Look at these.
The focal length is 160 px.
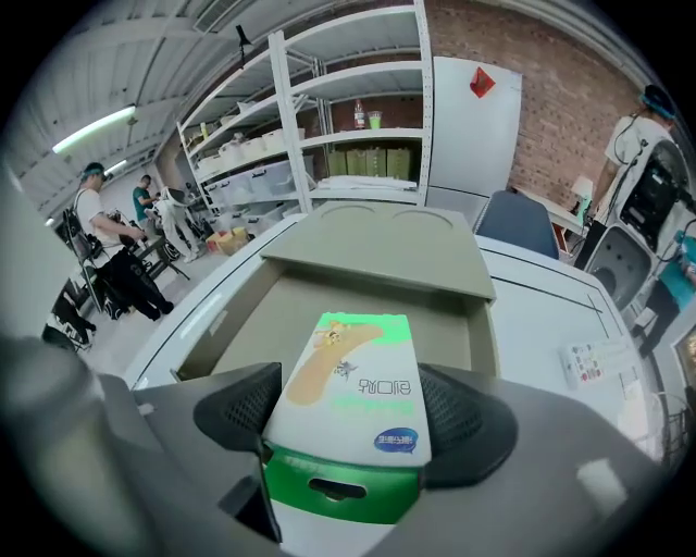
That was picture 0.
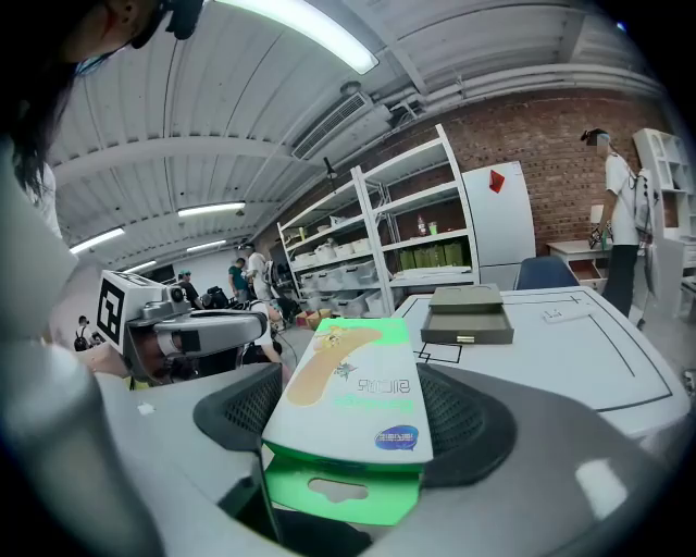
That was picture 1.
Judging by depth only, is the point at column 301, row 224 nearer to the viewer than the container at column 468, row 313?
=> no
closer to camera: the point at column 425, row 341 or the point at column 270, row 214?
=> the point at column 425, row 341
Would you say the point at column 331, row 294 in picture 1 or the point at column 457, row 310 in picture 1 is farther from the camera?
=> the point at column 331, row 294 in picture 1
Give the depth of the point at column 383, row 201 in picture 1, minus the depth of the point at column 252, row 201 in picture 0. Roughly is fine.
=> 619 millimeters
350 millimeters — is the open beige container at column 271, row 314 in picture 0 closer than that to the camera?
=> yes
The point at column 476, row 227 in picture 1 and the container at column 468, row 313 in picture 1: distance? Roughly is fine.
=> 1186 millimeters
